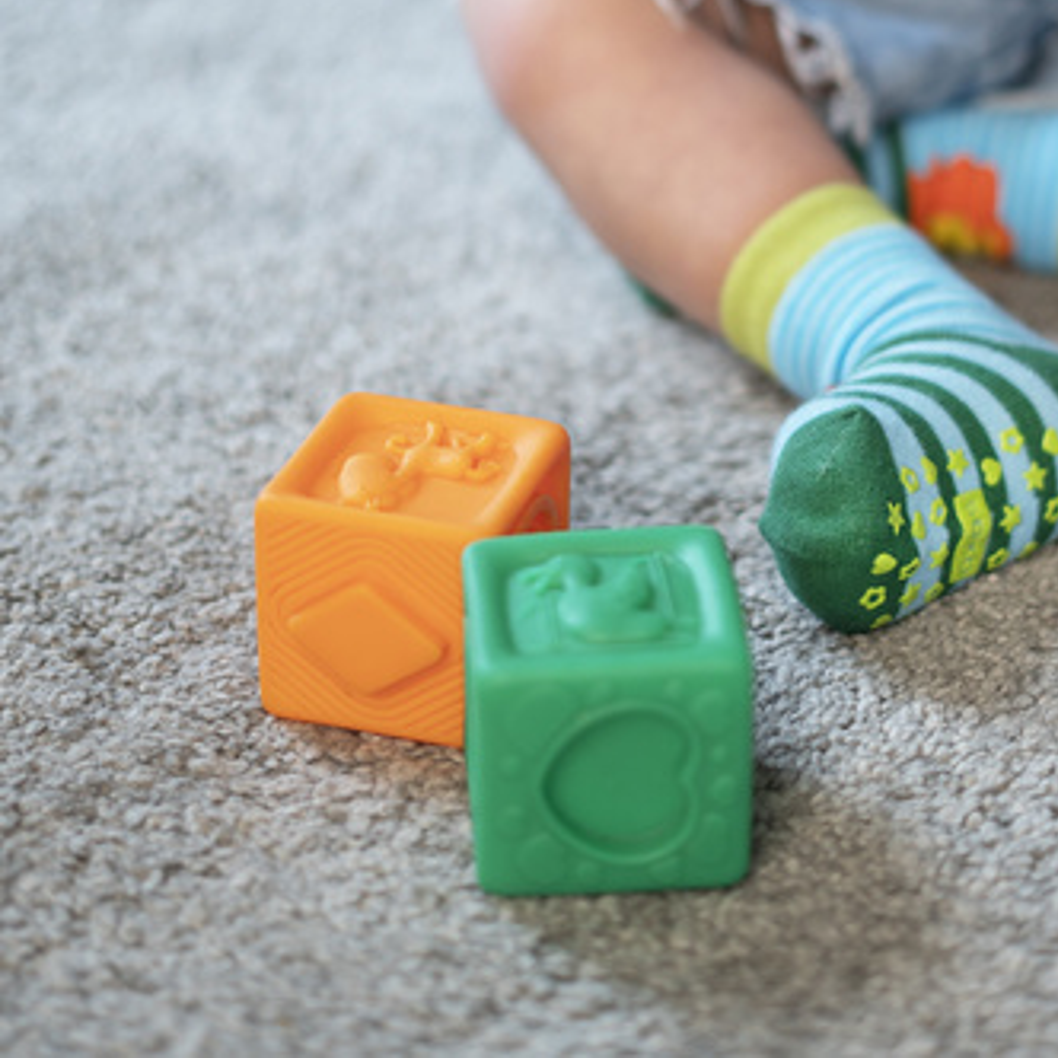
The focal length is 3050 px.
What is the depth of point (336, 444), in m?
0.65
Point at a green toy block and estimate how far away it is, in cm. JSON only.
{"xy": [607, 712], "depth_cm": 58.3}
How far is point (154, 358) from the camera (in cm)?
76.8
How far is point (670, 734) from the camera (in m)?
0.59
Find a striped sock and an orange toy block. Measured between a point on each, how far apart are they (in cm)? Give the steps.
Striped sock: at (909, 415), depth ≈ 67.9 cm
Orange toy block: at (390, 556), depth ≈ 62.1 cm
Offset in the image plane ≈ 11.2 cm
Depth offset = 67.9 - 62.1 = 5.8 cm
Distance = √(offset in the image plane² + depth offset²) = √(11.2² + 5.8²) = 12.6 cm
